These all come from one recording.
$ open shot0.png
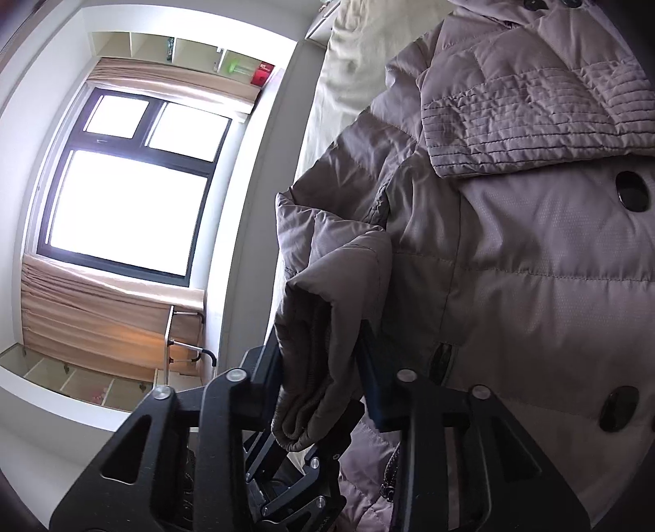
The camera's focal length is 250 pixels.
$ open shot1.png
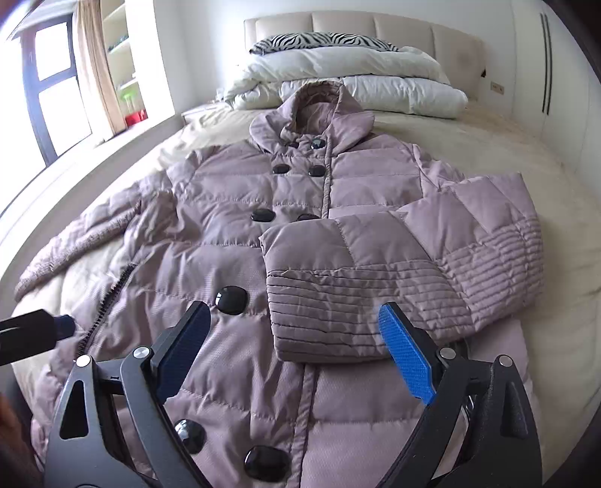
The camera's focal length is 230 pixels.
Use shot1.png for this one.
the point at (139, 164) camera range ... 0.5 meters
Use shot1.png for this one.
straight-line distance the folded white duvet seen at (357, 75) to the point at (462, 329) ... 0.9 meters
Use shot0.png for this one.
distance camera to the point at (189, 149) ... 1.8 meters
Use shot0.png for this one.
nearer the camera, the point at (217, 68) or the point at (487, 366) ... the point at (487, 366)
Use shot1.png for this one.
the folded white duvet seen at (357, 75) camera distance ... 0.7 meters
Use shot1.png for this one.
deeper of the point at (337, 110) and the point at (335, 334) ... the point at (337, 110)
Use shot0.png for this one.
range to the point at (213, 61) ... 1.4 meters
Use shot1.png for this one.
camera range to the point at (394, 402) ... 0.1 meters
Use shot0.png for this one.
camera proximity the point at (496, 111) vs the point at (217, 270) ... the point at (496, 111)
